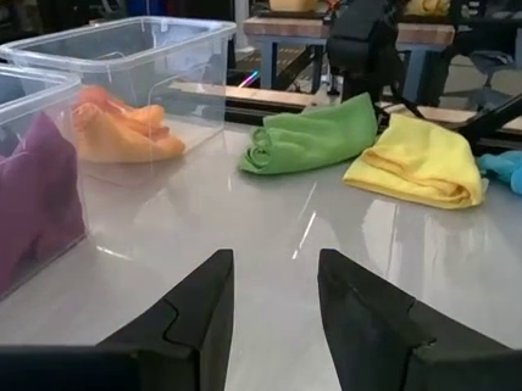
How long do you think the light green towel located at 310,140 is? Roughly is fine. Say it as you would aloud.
seven inches
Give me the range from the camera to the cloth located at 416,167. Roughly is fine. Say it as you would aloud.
eighteen inches
